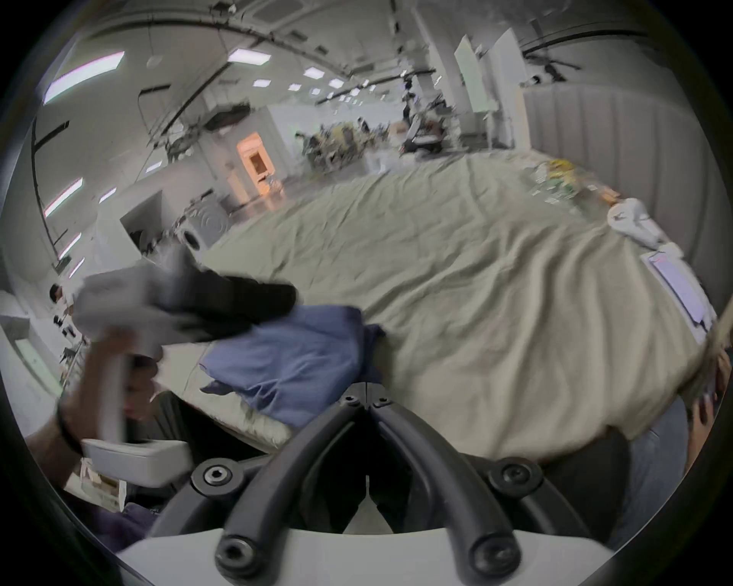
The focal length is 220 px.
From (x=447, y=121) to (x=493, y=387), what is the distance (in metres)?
4.859

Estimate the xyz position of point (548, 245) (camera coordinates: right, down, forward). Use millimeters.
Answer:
(304, -80, 274)

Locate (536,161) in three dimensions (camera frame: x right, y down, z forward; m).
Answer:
(0.662, -0.514, 0.563)

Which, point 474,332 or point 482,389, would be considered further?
point 474,332

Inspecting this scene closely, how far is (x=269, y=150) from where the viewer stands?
5.705 meters

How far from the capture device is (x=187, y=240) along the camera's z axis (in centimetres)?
223.5

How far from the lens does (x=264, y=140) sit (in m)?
5.489

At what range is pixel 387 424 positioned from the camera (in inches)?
2.95

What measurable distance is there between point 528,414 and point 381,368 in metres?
0.164

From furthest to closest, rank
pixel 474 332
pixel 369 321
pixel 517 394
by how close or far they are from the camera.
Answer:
pixel 369 321
pixel 474 332
pixel 517 394

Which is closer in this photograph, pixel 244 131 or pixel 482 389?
pixel 482 389

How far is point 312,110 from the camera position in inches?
203.78

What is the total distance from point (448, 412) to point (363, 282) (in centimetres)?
23.8

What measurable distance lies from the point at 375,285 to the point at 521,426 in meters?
0.273

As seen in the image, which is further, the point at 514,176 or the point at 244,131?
the point at 244,131

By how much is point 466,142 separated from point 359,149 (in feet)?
11.165

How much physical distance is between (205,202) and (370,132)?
5.702 metres

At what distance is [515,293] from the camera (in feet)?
0.786

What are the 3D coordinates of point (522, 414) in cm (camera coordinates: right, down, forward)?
(14.3, 11.1, 14.4)

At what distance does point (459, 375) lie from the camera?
0.197 m

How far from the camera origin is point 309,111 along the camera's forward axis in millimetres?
5194

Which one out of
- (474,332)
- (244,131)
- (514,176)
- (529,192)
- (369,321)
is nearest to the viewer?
(474,332)

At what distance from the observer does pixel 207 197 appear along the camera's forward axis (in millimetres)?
2152
